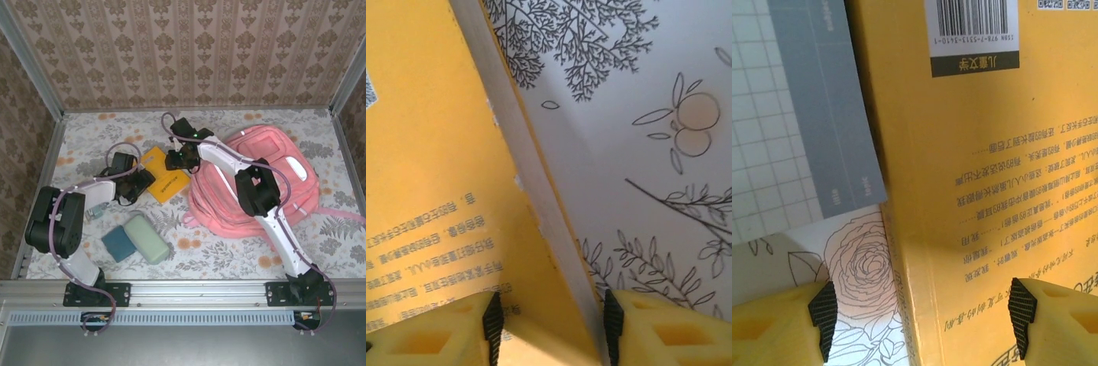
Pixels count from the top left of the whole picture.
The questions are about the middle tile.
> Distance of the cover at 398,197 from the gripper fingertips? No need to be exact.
6 centimetres
